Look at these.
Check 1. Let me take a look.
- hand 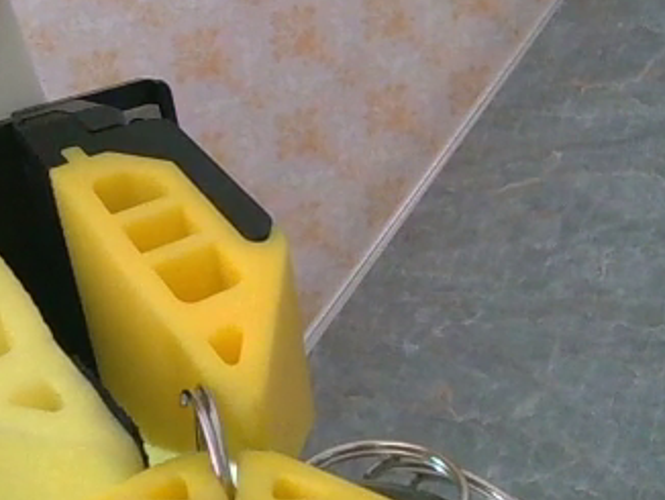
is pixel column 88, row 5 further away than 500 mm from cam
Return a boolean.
true
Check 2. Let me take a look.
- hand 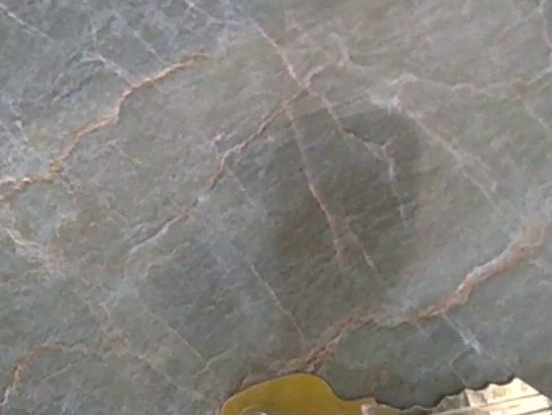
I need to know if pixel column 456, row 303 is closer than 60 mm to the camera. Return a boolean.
false
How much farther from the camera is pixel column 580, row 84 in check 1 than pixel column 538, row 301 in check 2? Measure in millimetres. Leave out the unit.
543
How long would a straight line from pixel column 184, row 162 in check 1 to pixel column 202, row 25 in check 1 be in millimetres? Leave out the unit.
603
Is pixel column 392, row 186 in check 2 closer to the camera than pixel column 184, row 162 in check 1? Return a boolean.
true
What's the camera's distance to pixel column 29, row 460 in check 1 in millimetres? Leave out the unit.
87
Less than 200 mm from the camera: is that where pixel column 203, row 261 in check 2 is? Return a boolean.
true
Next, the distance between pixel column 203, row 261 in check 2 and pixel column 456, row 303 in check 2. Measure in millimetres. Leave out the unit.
41
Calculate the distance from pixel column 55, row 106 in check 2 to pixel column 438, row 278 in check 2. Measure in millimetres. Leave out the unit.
68
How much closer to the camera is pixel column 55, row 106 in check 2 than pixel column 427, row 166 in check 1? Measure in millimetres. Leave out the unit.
726
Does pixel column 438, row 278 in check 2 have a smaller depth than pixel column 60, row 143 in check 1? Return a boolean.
true
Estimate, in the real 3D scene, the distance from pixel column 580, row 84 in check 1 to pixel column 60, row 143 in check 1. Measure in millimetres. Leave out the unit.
570
